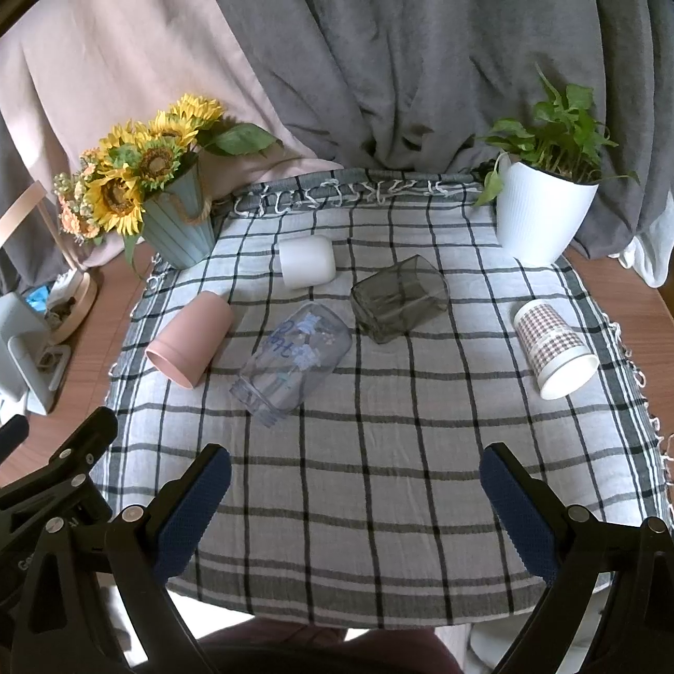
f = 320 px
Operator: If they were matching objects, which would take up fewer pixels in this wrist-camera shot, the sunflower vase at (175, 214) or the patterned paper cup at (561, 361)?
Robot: the sunflower vase
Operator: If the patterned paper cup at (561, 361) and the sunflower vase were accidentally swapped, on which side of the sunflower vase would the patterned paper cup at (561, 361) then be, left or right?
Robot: left
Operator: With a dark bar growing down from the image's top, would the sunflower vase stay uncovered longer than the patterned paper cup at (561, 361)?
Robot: no
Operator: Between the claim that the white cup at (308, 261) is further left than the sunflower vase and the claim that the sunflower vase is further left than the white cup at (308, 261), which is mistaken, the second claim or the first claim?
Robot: the first claim
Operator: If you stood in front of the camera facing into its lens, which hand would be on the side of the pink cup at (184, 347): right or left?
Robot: right
